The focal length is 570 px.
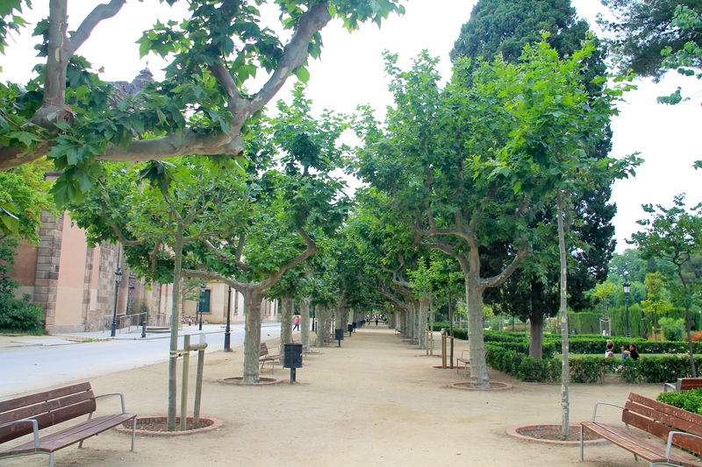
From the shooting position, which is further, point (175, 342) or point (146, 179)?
point (175, 342)

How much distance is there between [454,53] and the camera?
24.2 m

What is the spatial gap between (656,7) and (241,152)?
34.4 ft

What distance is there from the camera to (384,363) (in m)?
22.8

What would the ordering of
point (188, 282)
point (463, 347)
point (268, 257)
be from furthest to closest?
point (188, 282), point (463, 347), point (268, 257)

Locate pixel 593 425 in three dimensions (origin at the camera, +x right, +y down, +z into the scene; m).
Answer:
(3.11, 2.47, 7.32)

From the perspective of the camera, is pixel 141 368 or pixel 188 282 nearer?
pixel 141 368

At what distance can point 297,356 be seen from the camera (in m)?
15.1

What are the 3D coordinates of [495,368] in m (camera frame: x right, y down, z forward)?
(5.08, 4.75, 20.06)

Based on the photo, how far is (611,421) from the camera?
1003cm

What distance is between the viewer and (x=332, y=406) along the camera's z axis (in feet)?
37.5

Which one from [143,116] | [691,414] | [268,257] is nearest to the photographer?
[143,116]

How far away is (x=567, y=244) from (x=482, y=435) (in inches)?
319

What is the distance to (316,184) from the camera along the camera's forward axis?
1273 cm

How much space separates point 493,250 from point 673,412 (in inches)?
503

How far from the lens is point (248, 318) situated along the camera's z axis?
14359 millimetres

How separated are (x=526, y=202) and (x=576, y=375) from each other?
6.17 meters

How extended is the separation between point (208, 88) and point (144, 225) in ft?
14.6

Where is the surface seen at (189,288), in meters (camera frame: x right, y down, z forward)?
(-18.21, 6.25, 64.50)

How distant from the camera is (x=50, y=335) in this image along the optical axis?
121 feet

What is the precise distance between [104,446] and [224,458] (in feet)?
5.68

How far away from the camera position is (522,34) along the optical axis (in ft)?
69.0
